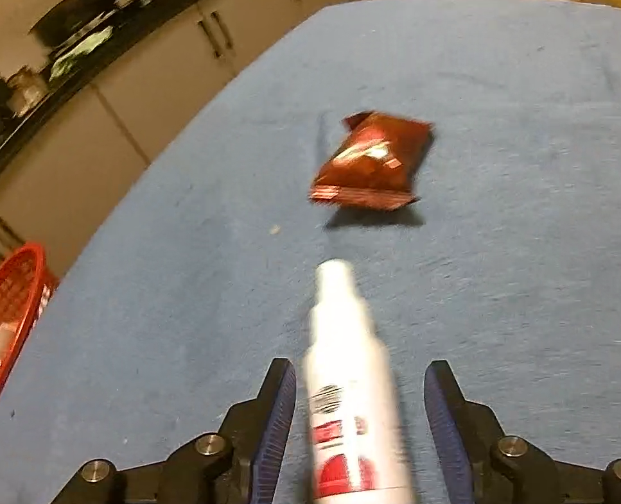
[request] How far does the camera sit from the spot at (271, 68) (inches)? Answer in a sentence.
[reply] The camera is separated from the spot at (271, 68) by 14.2 inches.
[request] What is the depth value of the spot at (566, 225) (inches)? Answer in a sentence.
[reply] Seen from the camera, the spot at (566, 225) lies at a depth of 5.9 inches.
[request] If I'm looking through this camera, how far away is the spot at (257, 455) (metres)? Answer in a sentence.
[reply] From the lens, the spot at (257, 455) is about 0.074 metres away.
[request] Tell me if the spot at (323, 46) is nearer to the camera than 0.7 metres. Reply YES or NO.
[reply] YES.
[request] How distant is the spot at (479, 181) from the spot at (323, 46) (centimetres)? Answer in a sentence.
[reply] The spot at (479, 181) lies at a distance from the spot at (323, 46) of about 25.5 centimetres.
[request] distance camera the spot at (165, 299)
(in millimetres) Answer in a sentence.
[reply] In camera coordinates, the spot at (165, 299) has a depth of 209 millimetres.
